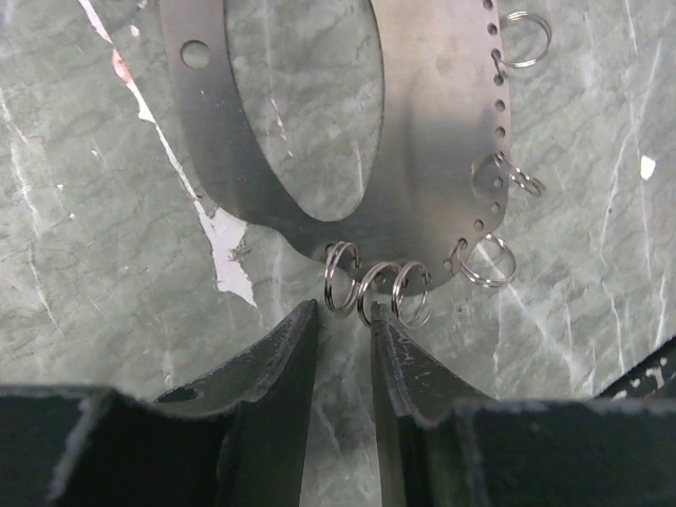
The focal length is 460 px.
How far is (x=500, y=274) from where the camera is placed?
0.172 m

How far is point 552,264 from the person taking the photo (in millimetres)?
177

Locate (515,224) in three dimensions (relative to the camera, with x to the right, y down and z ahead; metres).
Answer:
(0.069, -0.011, 0.173)

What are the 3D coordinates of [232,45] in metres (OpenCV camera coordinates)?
(-0.034, -0.067, 0.148)

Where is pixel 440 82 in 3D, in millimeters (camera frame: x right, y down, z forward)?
(38, -63, 165)

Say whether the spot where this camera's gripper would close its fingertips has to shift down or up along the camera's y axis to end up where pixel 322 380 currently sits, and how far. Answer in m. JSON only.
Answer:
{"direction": "down", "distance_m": 0.025}

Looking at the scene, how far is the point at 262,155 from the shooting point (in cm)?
15.1

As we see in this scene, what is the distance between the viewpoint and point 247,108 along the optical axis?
0.491 feet

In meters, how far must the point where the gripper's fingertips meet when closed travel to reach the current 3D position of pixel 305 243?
0.026

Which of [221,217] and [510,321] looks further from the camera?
[510,321]

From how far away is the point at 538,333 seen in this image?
17.5cm

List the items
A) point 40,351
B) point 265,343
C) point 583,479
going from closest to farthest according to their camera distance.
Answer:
point 583,479 < point 265,343 < point 40,351

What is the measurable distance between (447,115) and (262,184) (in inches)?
2.85

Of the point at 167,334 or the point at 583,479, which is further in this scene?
the point at 167,334

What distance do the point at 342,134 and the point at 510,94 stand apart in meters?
0.070

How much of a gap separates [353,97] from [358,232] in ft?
0.154

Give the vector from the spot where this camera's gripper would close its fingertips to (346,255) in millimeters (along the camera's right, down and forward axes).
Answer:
(1, -18, 7)

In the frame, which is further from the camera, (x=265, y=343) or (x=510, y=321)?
(x=510, y=321)

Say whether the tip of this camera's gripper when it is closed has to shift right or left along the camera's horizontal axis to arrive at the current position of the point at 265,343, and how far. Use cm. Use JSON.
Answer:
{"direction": "left", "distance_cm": 1.9}

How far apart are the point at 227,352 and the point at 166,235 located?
0.042 meters

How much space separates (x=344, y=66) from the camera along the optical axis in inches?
6.19

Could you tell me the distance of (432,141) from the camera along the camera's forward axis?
16.5 centimetres

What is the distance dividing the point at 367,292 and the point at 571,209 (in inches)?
3.66

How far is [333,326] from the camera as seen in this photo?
156mm

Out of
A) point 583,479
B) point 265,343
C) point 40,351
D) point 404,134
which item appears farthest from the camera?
point 404,134

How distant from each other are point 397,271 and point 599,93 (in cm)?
11.7

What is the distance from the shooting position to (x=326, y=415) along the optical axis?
0.510 feet
